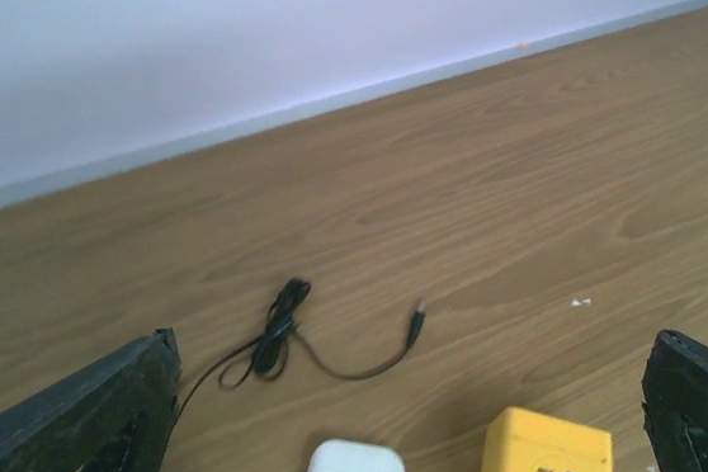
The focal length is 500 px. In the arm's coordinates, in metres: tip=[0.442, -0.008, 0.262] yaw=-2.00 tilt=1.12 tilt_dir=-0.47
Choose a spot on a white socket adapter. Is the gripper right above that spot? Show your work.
White socket adapter: at (339, 461)
Spot straight below the gripper: below the picture
Gap right in the picture ~ -0.023 m
Gap up in the picture ~ 0.022 m
Picture right, in the arm's axes = (cos(yaw), sin(yaw)) = (cos(-2.00), sin(-2.00)) = (-0.416, -0.909)
Picture up, in the arm's axes = (-sin(yaw), cos(yaw)) = (0.909, -0.416)
Move = gap right * picture right + gap up * picture up = -0.023 * (-0.416, -0.909) + 0.022 * (0.909, -0.416) = (0.030, 0.012) m
New position = tip + move = (0.442, -0.008) + (0.030, 0.012) = (0.472, 0.004) m
Length of the move = sqrt(0.030**2 + 0.012**2) = 0.032 m
Lined up (within 0.02 m)? 0.032 >= 0.02, so no
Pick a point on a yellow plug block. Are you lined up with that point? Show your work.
Yellow plug block: at (534, 448)
Spot straight below the gripper: below the picture
Gap right in the picture ~ 0.080 m
Gap up in the picture ~ 0.021 m
Picture right, in the arm's axes = (cos(yaw), sin(yaw)) = (cos(-2.00), sin(-2.00)) = (-0.416, -0.909)
Picture up, in the arm's axes = (-sin(yaw), cos(yaw)) = (0.909, -0.416)
Move = gap right * picture right + gap up * picture up = 0.080 * (-0.416, -0.909) + 0.021 * (0.909, -0.416) = (-0.014, -0.081) m
New position = tip + move = (0.442, -0.008) + (-0.014, -0.081) = (0.428, -0.089) m
Length of the move = sqrt((-0.014)**2 + (-0.081)**2) = 0.082 m
Lined up (within 0.02 m)? 0.082 >= 0.02, so no
